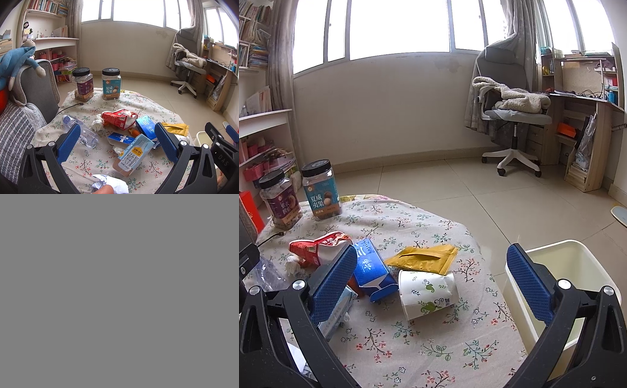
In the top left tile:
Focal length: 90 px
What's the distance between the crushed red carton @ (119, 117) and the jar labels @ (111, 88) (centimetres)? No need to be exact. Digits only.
22
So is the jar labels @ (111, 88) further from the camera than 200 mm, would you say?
yes
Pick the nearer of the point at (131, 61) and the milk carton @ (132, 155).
milk carton @ (132, 155)
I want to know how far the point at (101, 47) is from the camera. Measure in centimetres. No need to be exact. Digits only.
142
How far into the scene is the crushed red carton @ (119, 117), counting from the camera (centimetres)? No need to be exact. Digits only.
29
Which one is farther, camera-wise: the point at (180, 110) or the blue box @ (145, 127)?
point at (180, 110)
